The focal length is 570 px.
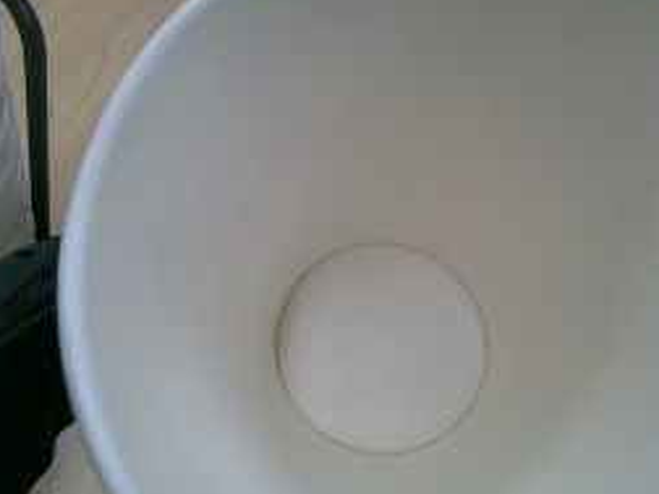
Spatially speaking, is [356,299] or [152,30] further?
[152,30]

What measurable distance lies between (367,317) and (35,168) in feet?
0.44

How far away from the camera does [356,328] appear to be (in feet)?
0.51

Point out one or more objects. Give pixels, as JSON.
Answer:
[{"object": "black wire rack", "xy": [35, 87]}]

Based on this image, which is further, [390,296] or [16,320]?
[390,296]

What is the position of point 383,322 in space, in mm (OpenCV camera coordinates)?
(14, 20, 154)

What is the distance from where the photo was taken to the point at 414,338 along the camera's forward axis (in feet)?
0.49

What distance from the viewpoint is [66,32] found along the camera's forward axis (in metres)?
0.36

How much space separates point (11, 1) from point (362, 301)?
0.13 meters

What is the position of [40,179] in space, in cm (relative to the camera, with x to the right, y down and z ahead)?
(-10.6, -2.5, 20.6)

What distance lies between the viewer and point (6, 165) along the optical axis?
0.566ft

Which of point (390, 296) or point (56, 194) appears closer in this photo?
point (390, 296)

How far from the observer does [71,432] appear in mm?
210

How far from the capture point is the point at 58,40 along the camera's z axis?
354 millimetres

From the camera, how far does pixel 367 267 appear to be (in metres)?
0.16

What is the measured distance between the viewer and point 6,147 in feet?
0.56

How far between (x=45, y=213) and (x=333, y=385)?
0.460 ft

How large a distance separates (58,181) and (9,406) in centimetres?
24.2
